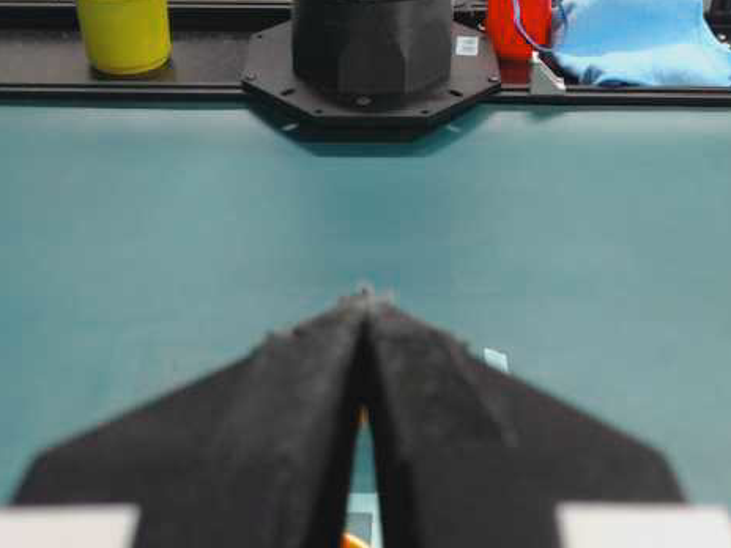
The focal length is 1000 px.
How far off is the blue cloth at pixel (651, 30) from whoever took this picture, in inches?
~34.0 in

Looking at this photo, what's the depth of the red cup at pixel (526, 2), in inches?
~33.6 in

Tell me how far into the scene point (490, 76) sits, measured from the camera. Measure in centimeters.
~80.9 cm

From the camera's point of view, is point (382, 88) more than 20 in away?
yes

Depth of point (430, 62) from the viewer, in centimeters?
~77.7 cm

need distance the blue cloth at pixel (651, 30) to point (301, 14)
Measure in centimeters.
~30.9 cm

